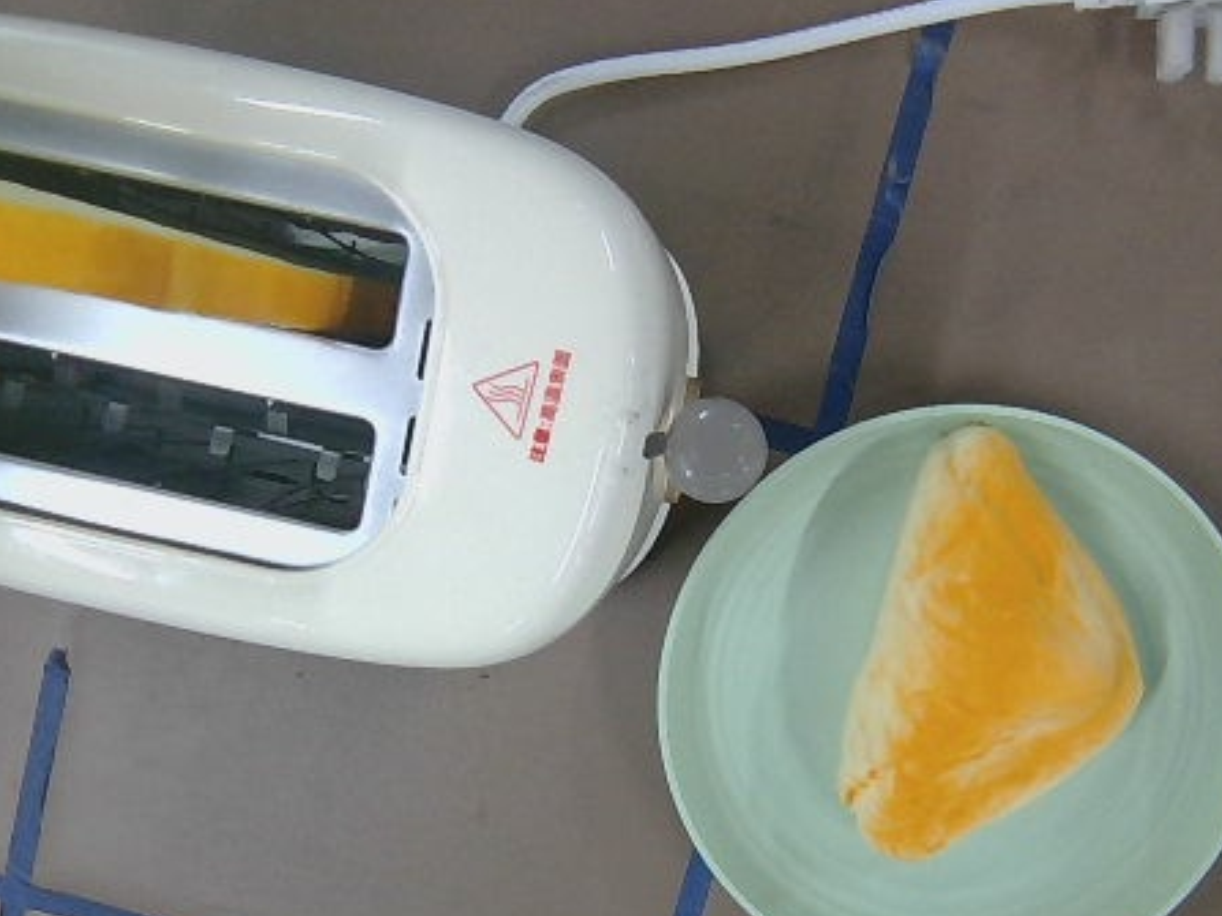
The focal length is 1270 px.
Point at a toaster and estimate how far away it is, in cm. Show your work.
Location: (419, 482)
Edges: (195, 630), (300, 71)
Apparent span = √((300 − 195)² + (630 − 71)²) = 569 px
Physical span ≈ 12.8 cm
Distance = focal length × physical span / apparent span = 1270 × 12.8 / 569 = 28.6 cm
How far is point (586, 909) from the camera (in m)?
0.463
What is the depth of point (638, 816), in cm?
45.6
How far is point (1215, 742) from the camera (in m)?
0.422
